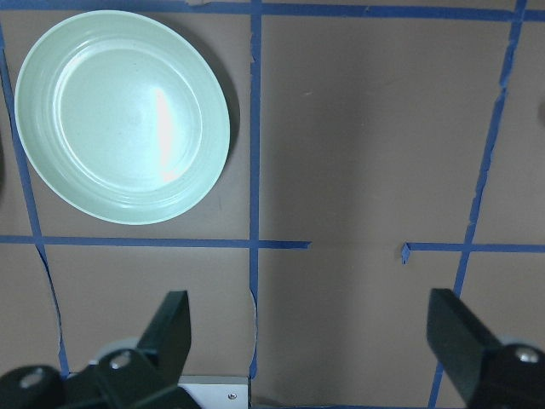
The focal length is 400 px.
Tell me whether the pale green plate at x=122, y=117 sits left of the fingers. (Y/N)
Y
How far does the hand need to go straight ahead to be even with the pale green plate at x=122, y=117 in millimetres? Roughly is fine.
Approx. 244 mm.
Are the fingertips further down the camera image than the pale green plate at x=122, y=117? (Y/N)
Y.
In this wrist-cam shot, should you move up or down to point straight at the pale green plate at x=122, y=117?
Up, in the camera frame.
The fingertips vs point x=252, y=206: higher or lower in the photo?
In the photo, the fingertips appear lower than point x=252, y=206.
